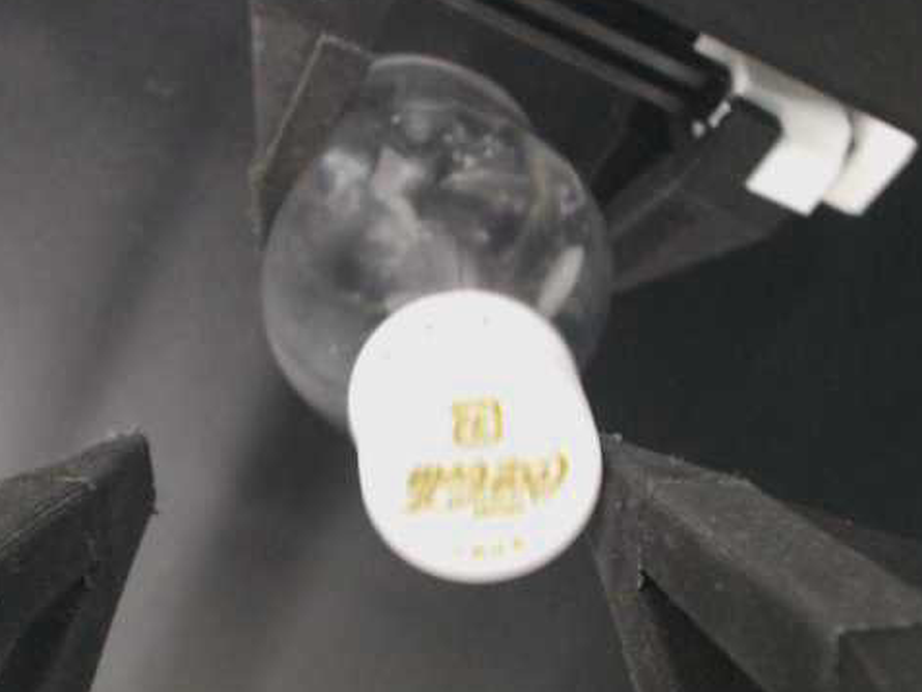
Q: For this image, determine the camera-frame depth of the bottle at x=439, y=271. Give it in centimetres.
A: Roughly 20.1 cm
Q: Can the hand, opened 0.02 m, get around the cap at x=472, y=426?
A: No
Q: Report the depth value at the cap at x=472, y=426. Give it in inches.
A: Roughly 6.2 in
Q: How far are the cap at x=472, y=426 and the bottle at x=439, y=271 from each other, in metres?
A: Roughly 0.049 m
